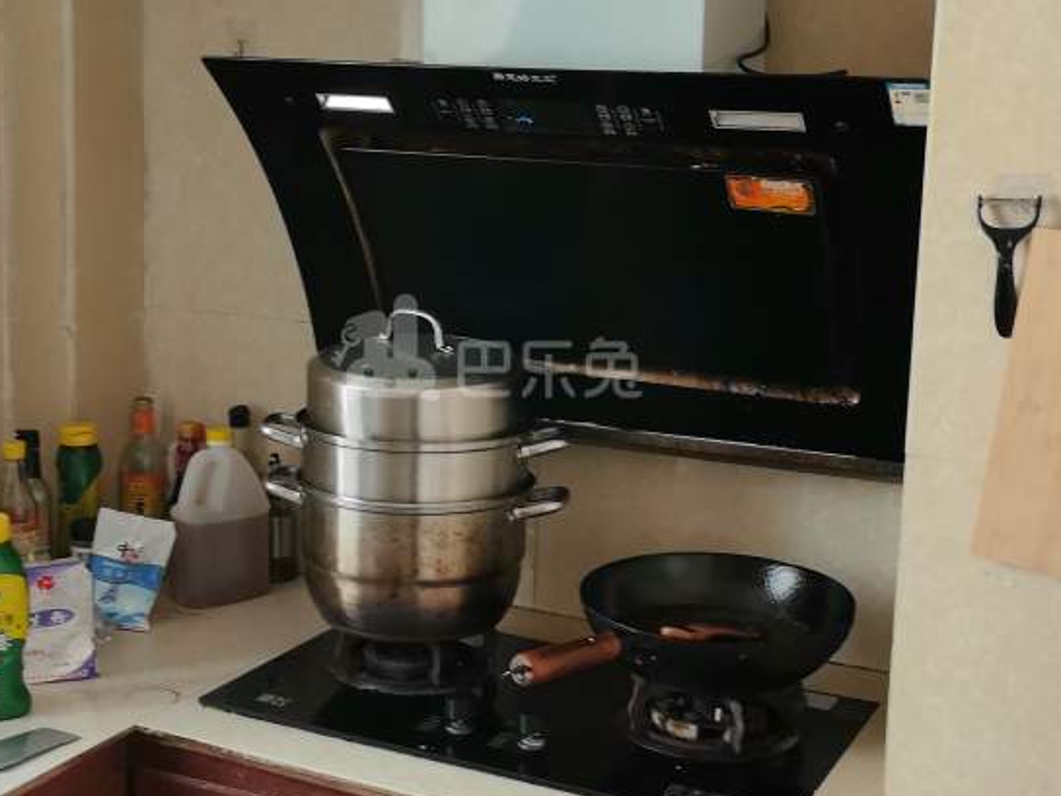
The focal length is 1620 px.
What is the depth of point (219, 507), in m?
2.315
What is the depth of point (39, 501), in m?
2.234
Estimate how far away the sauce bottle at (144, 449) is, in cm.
245.8
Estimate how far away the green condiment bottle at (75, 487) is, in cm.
238.6
